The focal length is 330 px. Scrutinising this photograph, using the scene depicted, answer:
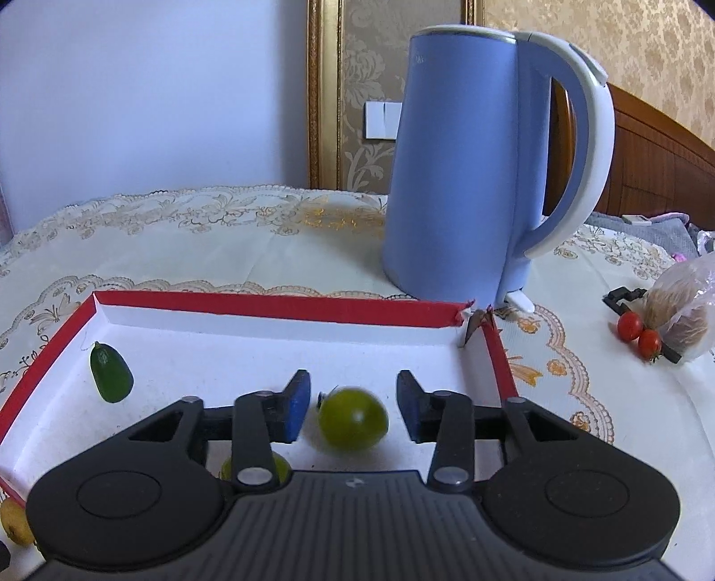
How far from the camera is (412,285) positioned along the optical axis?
0.938 feet

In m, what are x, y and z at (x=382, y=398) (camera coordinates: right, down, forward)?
(0.017, 0.060, 0.196)

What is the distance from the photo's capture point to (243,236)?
0.39 m

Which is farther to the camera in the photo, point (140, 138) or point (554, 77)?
point (140, 138)

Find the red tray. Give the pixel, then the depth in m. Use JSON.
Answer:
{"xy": [277, 304], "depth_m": 0.225}

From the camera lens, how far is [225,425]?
0.278ft

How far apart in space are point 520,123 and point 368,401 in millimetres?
207

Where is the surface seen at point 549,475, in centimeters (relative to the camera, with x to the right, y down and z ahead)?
(3.8, 3.5, 5.0)

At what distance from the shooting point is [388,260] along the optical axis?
0.31m

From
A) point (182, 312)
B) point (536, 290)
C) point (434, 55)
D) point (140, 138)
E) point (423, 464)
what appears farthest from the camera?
point (140, 138)

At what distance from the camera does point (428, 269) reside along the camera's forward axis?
267mm

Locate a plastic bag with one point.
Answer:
[684,322]

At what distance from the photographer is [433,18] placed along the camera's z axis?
547mm

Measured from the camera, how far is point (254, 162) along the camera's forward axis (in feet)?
2.63

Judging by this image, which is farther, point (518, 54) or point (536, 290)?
point (536, 290)

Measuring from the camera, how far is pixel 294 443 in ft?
0.56

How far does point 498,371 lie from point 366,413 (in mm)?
92

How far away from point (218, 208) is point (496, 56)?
420 mm

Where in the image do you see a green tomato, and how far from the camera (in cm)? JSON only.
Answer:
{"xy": [353, 425], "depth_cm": 12.9}

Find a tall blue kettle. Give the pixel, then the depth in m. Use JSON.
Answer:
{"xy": [474, 179], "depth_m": 0.218}

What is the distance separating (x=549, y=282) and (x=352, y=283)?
0.21 meters
